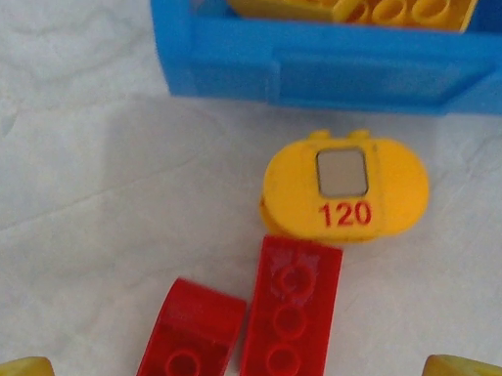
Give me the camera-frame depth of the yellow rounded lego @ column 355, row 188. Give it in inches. 5.7 inches
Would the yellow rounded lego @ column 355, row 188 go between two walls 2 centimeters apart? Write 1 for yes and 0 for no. 0
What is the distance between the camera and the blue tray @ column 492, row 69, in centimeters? 12.5 centimeters
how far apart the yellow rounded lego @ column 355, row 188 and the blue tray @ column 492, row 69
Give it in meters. 0.057 meters
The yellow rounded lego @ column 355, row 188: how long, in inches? 2.5 inches
